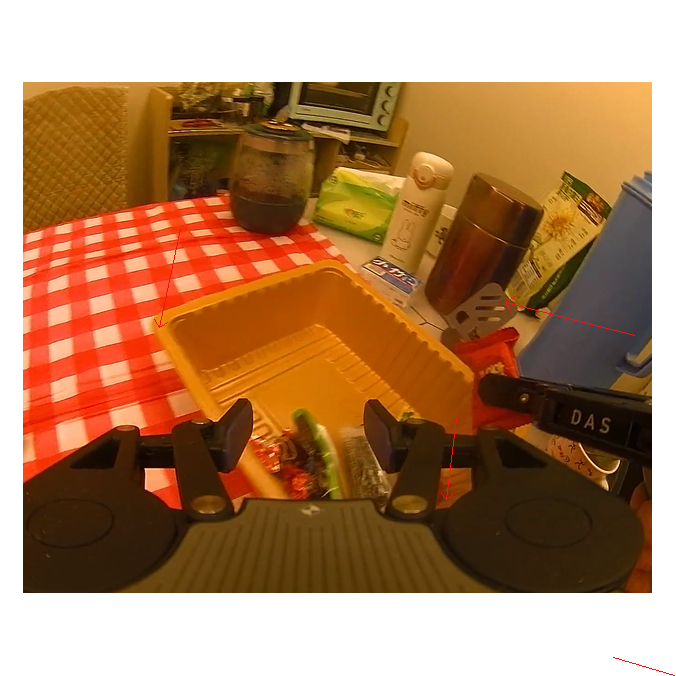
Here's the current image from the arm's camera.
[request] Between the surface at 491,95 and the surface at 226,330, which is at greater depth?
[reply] The surface at 491,95 is the farther one.
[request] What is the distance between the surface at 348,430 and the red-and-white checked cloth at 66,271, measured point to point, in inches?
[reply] It comes to 15 inches.
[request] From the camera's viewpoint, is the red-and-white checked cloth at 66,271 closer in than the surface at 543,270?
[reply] yes
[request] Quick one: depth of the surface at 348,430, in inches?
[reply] Estimated at 11 inches.
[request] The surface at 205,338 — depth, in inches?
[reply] Maybe 11 inches.
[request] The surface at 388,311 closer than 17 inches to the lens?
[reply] yes
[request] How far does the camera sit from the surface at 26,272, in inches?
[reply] I'd estimate 12 inches.
